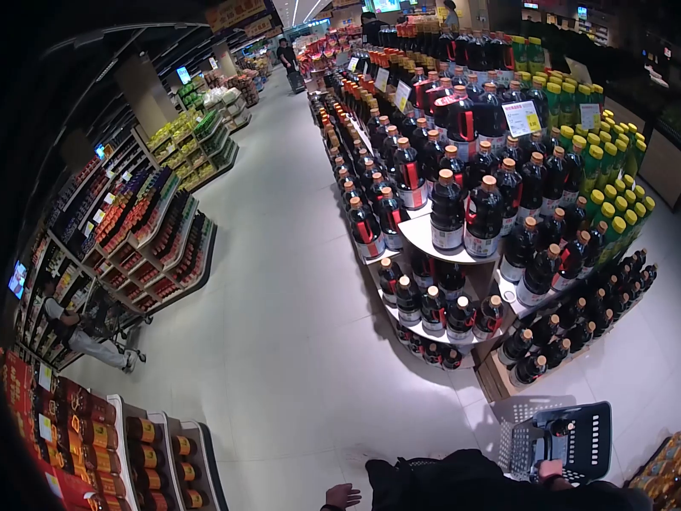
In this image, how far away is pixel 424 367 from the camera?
1.362m

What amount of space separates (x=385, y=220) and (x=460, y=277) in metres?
0.330

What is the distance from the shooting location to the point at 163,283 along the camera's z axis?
2115 millimetres

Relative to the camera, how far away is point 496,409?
3.563 feet

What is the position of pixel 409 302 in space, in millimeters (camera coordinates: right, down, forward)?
(241, 167, 890)

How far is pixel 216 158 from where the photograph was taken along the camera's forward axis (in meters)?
3.433

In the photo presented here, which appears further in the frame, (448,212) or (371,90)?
(371,90)

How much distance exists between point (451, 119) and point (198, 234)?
2.534 m

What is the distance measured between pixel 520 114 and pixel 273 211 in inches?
90.11

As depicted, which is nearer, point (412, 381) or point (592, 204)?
point (592, 204)

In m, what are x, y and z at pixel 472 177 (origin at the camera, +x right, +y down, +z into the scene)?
(0.394, -0.243, 0.701)

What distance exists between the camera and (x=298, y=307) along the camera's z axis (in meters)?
1.844

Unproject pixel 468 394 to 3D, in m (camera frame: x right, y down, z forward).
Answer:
(0.702, 0.801, 1.212)

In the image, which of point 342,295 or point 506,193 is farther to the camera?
point 342,295

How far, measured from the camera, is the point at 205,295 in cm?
227.4

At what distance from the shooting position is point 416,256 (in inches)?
35.87

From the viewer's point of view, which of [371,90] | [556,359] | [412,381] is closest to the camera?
[556,359]

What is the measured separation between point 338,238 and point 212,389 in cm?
156.9

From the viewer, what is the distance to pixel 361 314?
1.721m

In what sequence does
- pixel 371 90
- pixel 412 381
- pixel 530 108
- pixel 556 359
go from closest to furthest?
pixel 530 108
pixel 556 359
pixel 371 90
pixel 412 381

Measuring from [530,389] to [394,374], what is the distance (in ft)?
2.733

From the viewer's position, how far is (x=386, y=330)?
161.5 cm

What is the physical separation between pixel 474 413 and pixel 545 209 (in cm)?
116.0
